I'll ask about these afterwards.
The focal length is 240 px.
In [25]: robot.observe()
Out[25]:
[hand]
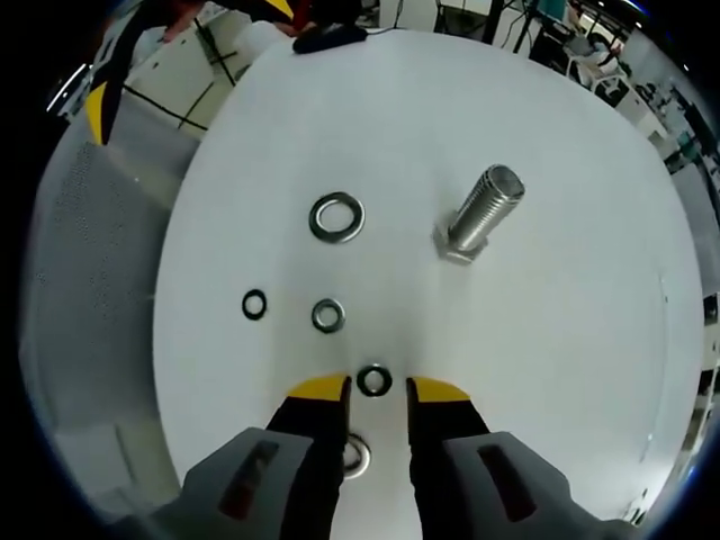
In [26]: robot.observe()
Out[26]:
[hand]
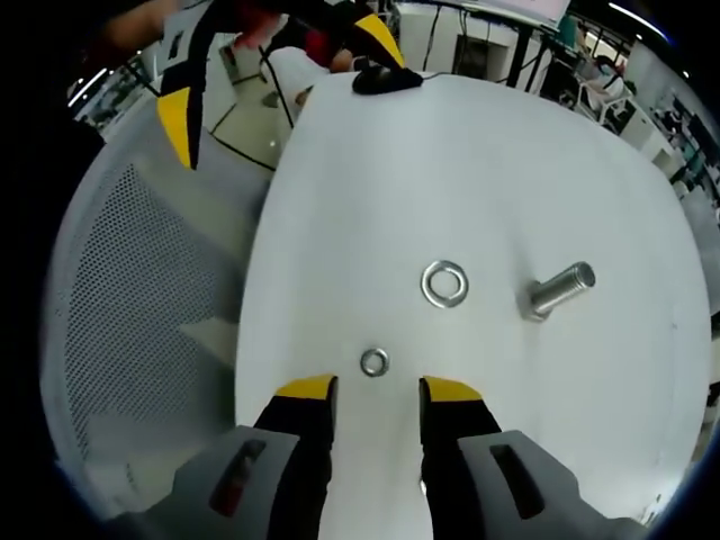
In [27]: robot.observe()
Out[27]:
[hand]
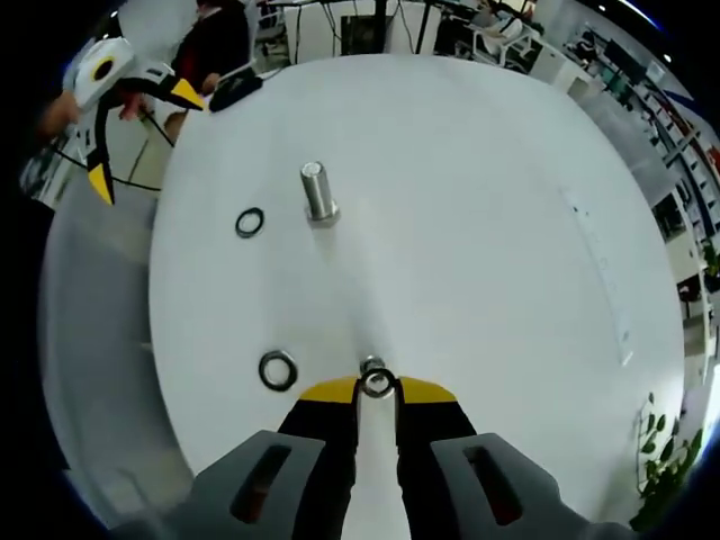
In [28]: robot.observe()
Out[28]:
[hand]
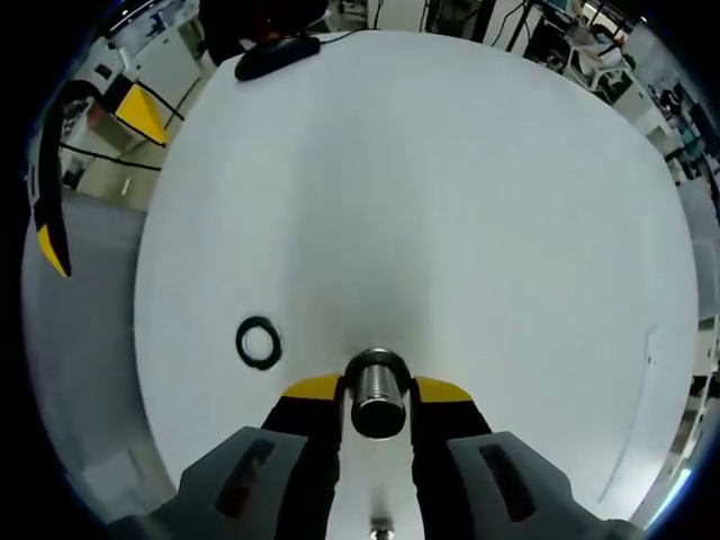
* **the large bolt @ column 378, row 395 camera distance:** 76 mm
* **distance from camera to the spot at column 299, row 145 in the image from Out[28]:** 161 mm
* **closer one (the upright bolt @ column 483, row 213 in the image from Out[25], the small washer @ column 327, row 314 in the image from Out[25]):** The upright bolt
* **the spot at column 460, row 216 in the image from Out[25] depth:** 109 mm
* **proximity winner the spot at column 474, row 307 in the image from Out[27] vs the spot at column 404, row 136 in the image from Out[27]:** The spot at column 474, row 307 in the image from Out[27]
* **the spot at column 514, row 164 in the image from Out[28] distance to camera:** 157 mm
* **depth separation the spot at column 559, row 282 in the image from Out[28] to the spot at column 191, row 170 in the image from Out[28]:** 23 mm
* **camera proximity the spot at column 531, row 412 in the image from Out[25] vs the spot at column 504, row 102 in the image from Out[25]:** The spot at column 531, row 412 in the image from Out[25]
